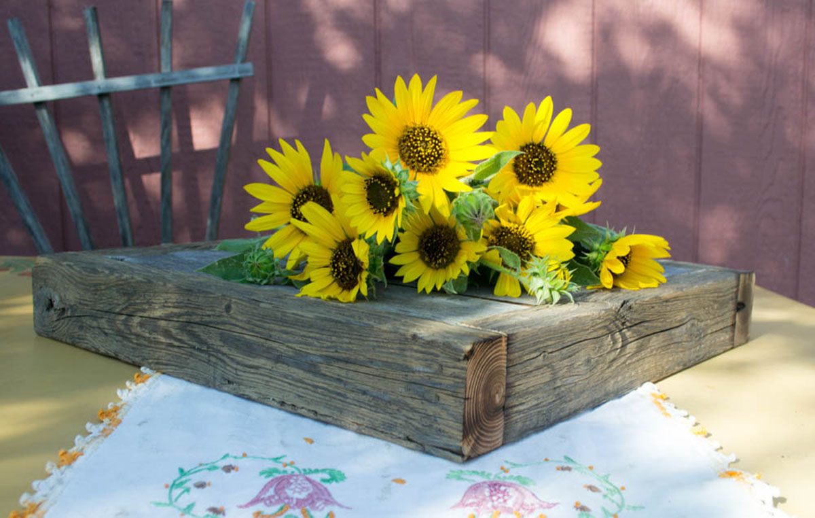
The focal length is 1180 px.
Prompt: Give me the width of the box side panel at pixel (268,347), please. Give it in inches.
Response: Approx. 3.3 inches.

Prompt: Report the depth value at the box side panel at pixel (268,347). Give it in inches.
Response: Approx. 35.8 inches.

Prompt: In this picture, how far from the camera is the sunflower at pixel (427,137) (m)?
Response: Approx. 0.902 metres.

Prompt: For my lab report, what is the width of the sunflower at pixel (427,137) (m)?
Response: Approx. 0.102 metres.

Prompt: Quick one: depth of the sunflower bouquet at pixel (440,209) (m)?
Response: Approx. 0.881 metres.

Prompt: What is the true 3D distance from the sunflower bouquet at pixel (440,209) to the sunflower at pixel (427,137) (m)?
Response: Approx. 0.060 metres.

